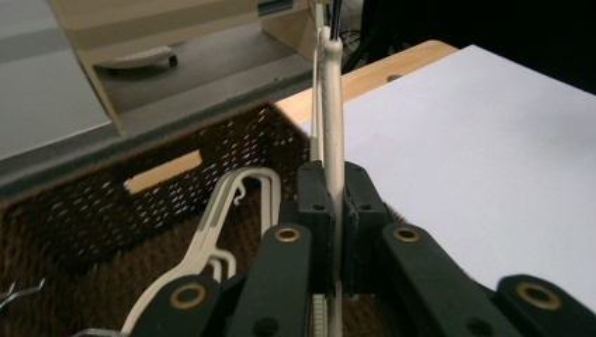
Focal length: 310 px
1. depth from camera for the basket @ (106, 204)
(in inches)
11.6 inches
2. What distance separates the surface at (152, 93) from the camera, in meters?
1.593 meters
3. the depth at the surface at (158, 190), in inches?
12.6 inches
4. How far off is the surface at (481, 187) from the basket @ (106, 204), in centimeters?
46.0 centimeters
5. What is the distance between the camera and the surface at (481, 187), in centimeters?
42.1 centimeters
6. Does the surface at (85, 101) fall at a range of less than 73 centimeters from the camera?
Nope
